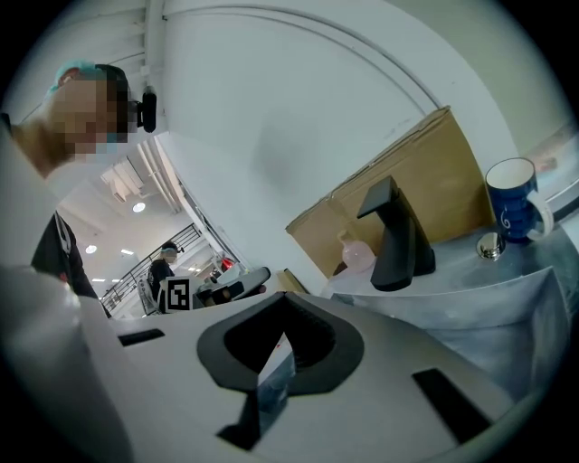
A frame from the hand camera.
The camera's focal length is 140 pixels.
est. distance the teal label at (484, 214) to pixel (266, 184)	not visible
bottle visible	yes
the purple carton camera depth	purple carton not found
